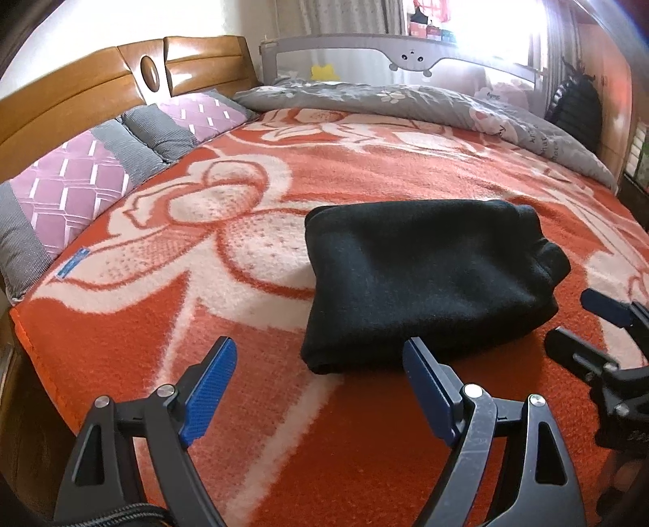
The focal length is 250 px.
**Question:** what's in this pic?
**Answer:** A bed with an orange and cream floral blanket, pillows against a wooden headboard and a dark piece of fabric on top, with black gripper jaws in the foreground.

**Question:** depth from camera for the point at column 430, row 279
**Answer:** 16.9 cm

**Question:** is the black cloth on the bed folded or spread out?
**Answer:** folded up

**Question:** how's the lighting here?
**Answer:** It's well lit overall, with a bright, washed-out window at the back.

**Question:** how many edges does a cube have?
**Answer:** 12 edges

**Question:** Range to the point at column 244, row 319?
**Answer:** 22.4 cm

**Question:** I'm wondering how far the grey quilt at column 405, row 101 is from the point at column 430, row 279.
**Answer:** 87.3 cm

